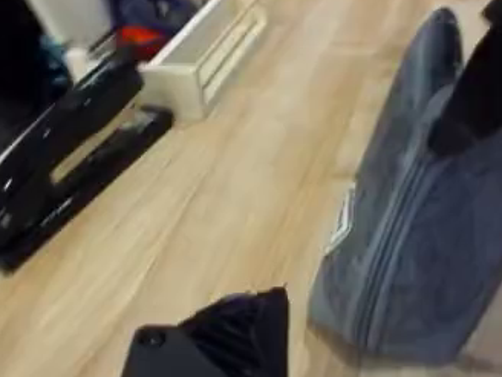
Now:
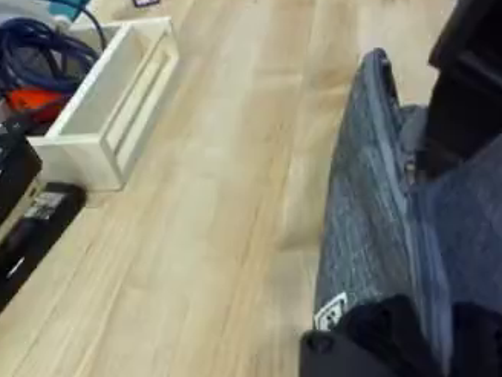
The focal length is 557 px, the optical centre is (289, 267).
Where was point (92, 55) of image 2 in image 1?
[193, 10]
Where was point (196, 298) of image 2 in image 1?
[258, 206]
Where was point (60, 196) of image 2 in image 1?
[152, 117]
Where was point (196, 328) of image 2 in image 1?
[255, 228]
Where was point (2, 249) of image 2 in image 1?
[102, 148]
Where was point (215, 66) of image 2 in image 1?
[295, 34]
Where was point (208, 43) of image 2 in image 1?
[292, 16]
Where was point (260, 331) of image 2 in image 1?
[309, 236]
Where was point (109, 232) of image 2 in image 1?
[189, 151]
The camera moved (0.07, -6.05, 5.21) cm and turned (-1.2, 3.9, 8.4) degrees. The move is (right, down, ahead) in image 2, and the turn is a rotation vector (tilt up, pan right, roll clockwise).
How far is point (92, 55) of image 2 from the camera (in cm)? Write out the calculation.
Same point in image 1: (193, 10)
Lens distortion: small
Without the rotation = (193, 10) rotated by (1.2, -3.9, -8.4) degrees = (114, 11)
Shift in y = 11 - 55 = -44 px
Pixels from centre = 11 - 267 = -256 px
Depth = (focal length × move down - pixels from centre × move ahead) / shift = (557 × (-6.05) - (-256) × 5.21) / (-44) = (-3369.85 - (-1333.76)) / (-44) = -2036.09 / (-44) = 46.3 cm
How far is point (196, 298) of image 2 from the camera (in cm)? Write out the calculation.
Same point in image 1: (258, 206)
Lens distortion: small
Without the rotation = (258, 206) rotated by (1.2, -3.9, -8.4) degrees = (210, 202)
Shift in y = 202 - 298 = -96 px
Pixels from centre = 202 - 267 = -65 px
Depth = (focal length × move down - pixels from centre × move ahead) / shift = (557 × (-6.05) - (-65) × 5.21) / (-96) = (-3369.85 - (-338.65)) / (-96) = -3031.2 / (-96) = 31.6 cm
